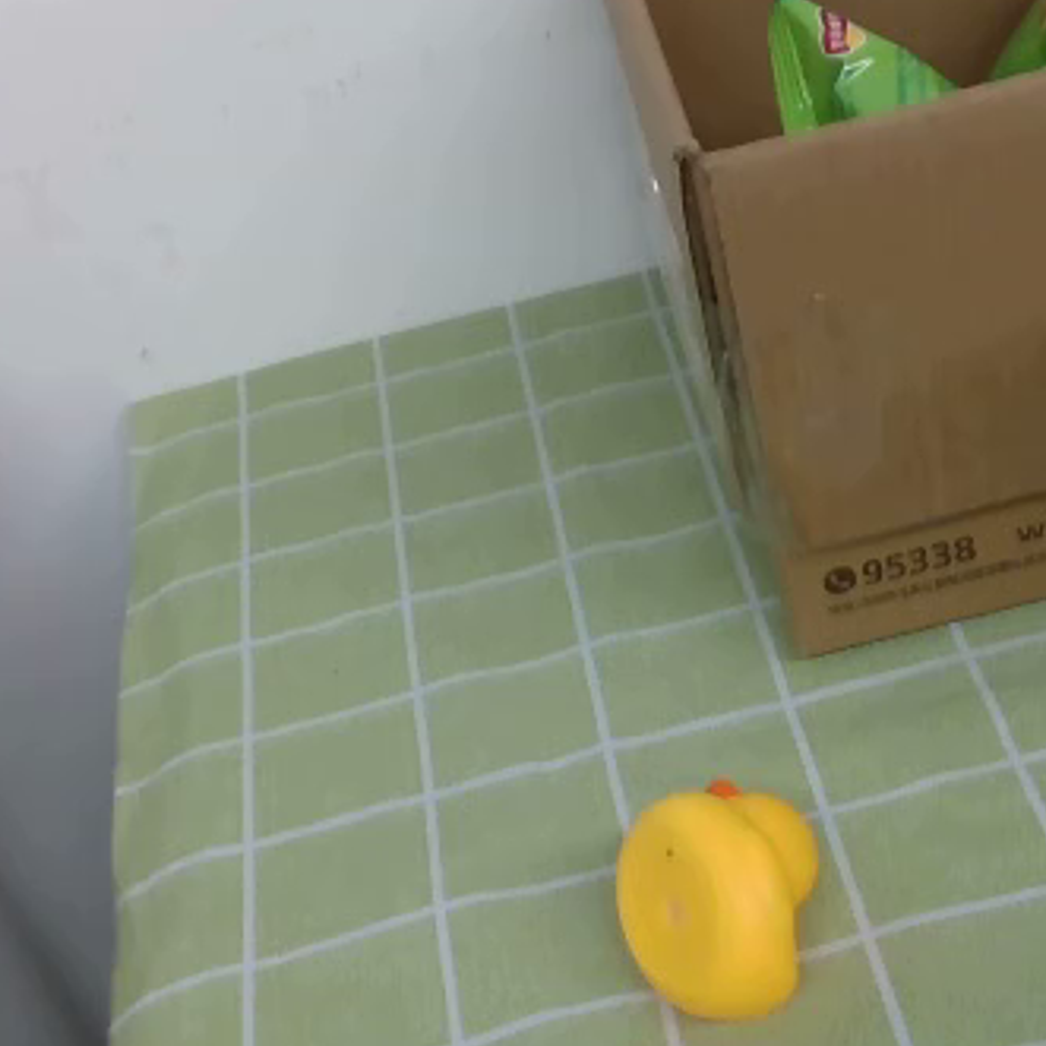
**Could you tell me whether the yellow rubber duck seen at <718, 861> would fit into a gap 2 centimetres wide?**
No.

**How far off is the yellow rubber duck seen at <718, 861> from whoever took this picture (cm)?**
40.7 centimetres.

